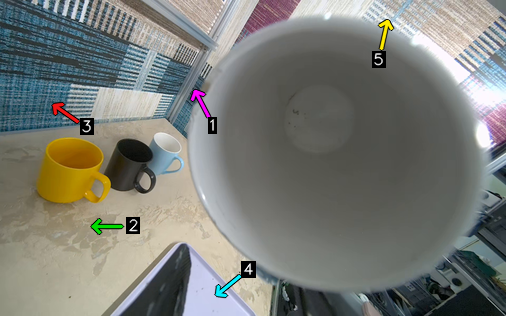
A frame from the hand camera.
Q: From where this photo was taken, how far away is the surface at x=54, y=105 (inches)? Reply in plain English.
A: 17.2 inches, roughly.
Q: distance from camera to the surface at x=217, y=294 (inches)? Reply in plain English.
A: Approximately 15.9 inches.
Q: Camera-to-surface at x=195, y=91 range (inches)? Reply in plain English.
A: I'd estimate 33.0 inches.
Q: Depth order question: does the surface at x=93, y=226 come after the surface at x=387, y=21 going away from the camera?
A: no
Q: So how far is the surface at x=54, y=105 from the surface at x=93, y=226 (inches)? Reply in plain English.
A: They're about 12.3 inches apart.
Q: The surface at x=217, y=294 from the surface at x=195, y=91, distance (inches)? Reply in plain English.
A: Close to 29.1 inches.
